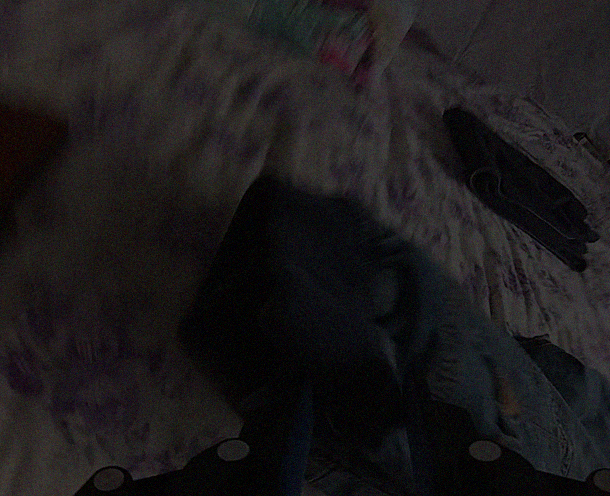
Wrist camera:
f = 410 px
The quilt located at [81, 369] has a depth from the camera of 0.136 m.
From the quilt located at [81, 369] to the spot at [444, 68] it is 0.865 m.
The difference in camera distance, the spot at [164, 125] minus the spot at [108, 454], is 0.147 m.
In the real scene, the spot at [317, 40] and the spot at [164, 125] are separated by 0.281 m, point to point.
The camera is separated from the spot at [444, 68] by 0.784 m.
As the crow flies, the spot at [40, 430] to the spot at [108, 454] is 0.027 m.
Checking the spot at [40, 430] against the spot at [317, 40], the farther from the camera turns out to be the spot at [317, 40].
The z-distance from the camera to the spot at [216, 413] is 0.151 m.
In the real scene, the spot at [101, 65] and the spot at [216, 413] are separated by 0.273 m, point to point.
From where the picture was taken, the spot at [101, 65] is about 0.273 m away.
